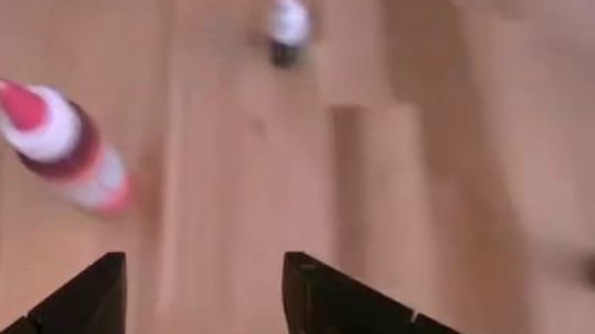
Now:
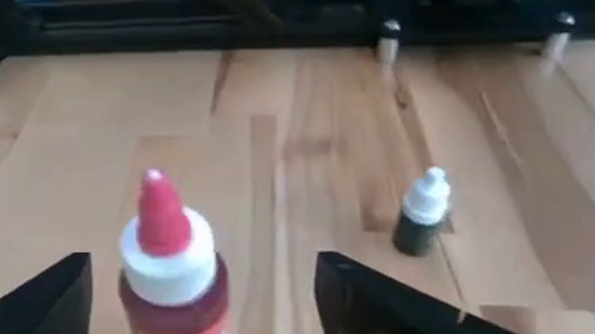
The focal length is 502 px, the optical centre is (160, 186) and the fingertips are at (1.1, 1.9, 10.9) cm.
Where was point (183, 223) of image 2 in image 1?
[41, 105]
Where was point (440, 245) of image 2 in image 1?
[308, 55]
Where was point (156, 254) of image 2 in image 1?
[29, 131]
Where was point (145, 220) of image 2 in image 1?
[13, 111]
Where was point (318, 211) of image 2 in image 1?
[210, 28]
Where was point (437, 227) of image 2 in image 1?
[298, 44]
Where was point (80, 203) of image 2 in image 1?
[8, 41]
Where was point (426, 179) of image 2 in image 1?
[283, 8]
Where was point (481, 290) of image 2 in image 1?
[332, 90]
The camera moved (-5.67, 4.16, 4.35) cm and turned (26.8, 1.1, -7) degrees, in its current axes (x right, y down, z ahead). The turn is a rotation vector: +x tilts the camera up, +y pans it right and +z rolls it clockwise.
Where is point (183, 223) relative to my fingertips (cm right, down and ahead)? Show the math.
Match in image 1: (41, 105)
Lens distortion: small
Corrected for the turn = (41, 105) rotated by (-26.8, -1.1, 7) degrees = (23, 330)
Disparity in x = 23 - 183 = -160 px
Pixels from centre = 23 - 160 = -137 px
Depth = (focal length * move right - pixels from centre * move ahead) / disparity = (502 * (-5.67) - (-137) * 4.35) / (-160) = (-2846.34 - (-595.95)) / (-160) = -2250.39 / (-160) = 14.1 cm
Right of the camera = (x - centre x) * depth / focal length = (183 - 160) * 14.1 / 502 = 0.6 cm
Down from the camera = (y - centre y) * depth / focal length = (223 - 186) * 14.1 / 502 = 1.0 cm
Offset = (right, down, depth) - fingertips = (0.6, 1.0, 14.1) - (1.1, 1.9, 10.9) = (-0.5, -0.9, 3.2) cm
Between the fingers? no
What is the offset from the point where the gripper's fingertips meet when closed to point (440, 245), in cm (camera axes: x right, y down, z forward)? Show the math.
Match in image 1: (308, 55)
Lens distortion: small
Corrected for the turn = (308, 55) rotated by (-26.8, -1.1, 7) degrees = (297, 312)
Disparity in x = 297 - 440 = -143 px
Pixels from centre = 297 - 160 = 137 px
Depth = (focal length * move right - pixels from centre * move ahead) / disparity = (502 * (-5.67) - 137 * 4.35) / (-143) = (-2846.34 - 595.95) / (-143) = -3442.29 / (-143) = 24.1 cm
Right of the camera = (x - centre x) * depth / focal length = (440 - 160) * 24.1 / 502 = 13.4 cm
Down from the camera = (y - centre y) * depth / focal length = (245 - 186) * 24.1 / 502 = 2.8 cm
Offset = (right, down, depth) - fingertips = (13.4, 2.8, 24.1) - (1.1, 1.9, 10.9) = (12.3, 0.9, 13.2) cm
Between the fingers? no
